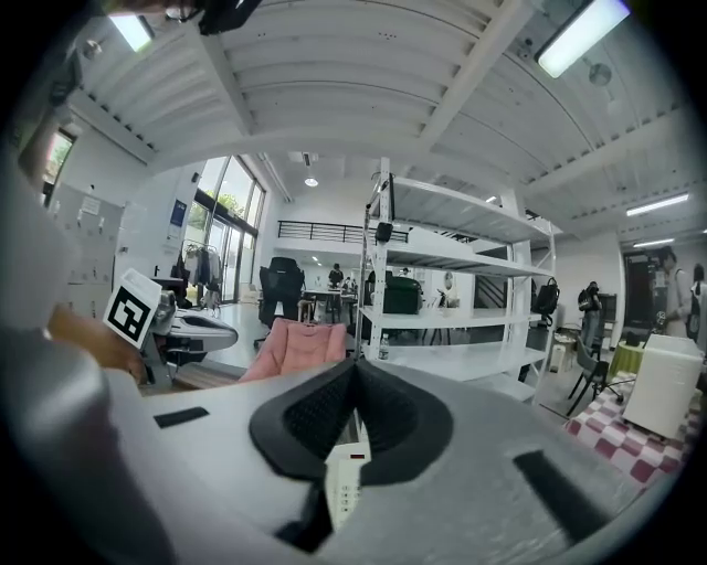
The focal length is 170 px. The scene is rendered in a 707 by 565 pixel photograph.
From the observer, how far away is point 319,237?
23.249 feet

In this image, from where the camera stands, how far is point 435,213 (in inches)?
50.83

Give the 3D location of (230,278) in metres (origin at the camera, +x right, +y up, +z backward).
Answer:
(-4.089, -0.033, -4.677)

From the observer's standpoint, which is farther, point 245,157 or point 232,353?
point 245,157

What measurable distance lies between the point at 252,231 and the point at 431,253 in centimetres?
648.3

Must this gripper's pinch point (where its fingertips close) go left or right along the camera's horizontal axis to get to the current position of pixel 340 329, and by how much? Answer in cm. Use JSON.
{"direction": "left", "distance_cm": 12.0}

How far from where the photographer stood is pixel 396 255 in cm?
115.0

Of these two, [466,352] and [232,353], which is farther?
[232,353]

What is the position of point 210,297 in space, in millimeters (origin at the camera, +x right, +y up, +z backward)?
(-3322, -452, -3081)

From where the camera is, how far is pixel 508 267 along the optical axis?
1004mm

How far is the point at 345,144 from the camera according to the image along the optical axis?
1.460m

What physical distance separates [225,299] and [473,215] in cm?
615.9

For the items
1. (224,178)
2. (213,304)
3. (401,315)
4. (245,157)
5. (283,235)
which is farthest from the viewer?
(283,235)

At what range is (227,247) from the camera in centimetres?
436.3

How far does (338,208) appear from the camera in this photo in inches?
270.85

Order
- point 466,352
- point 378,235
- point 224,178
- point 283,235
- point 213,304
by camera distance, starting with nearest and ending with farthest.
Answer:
point 378,235 → point 466,352 → point 213,304 → point 224,178 → point 283,235

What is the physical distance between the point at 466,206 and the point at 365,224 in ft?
2.791

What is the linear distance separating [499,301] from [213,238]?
326.13 inches

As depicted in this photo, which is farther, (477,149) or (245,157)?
(245,157)

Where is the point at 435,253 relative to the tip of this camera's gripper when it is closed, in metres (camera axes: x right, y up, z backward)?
(0.477, 0.197, -0.817)

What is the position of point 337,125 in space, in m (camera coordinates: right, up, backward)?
(-0.195, 1.608, -1.387)

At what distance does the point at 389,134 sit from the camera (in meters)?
1.449

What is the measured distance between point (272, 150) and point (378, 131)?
120.7 cm

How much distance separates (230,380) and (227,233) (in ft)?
15.290

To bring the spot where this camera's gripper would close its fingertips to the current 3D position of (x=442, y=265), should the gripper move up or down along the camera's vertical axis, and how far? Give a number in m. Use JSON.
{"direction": "up", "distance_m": 0.170}

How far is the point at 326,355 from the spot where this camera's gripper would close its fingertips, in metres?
1.295

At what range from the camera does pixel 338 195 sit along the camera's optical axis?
6822mm
